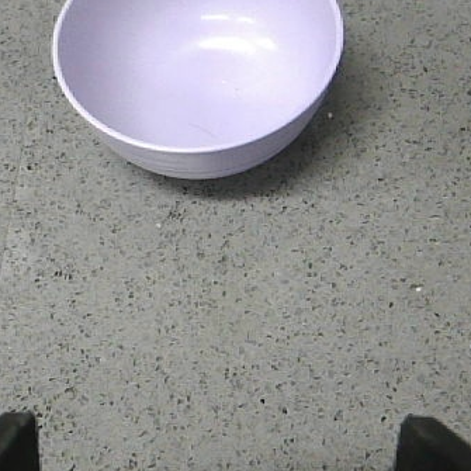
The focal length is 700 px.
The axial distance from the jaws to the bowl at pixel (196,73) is 11.1 inches.
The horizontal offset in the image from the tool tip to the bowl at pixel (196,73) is 0.4 inches left.
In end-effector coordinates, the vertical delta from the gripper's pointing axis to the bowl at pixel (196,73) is 1.8 inches up.
